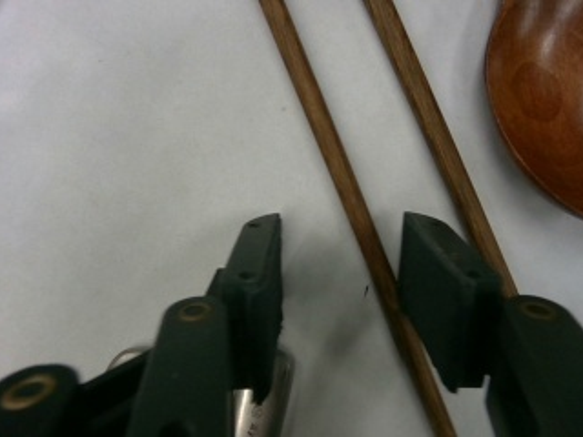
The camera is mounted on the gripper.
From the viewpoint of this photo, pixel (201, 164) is 4.5 inches away.
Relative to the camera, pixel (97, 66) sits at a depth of 4.6 inches.
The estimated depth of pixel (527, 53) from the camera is 4.1 inches.
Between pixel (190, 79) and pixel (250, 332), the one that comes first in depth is pixel (250, 332).
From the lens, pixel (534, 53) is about 4.1 inches away.
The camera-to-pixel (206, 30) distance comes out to 4.5 inches.
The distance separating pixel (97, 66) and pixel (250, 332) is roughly 3.7 inches.
